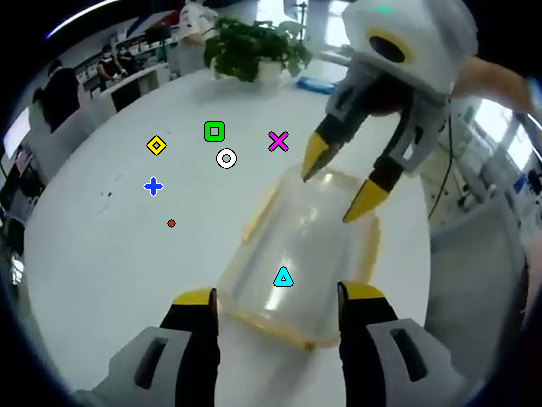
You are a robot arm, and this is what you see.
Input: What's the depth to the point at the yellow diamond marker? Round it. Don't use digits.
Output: Thirty-four centimetres.
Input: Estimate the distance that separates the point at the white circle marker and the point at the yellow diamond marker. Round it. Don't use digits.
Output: Twenty-one centimetres.
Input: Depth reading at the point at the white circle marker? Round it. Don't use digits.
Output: Thirty-one centimetres.
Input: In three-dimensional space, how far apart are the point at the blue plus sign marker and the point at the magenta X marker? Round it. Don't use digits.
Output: Twenty-six centimetres.
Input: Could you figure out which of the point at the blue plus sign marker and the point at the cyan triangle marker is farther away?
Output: The point at the blue plus sign marker.
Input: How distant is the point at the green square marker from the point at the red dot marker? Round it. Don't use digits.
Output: Twenty-four centimetres.
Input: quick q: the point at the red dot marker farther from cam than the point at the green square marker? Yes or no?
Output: No.
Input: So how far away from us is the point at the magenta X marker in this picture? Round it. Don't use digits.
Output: Thirty-five centimetres.
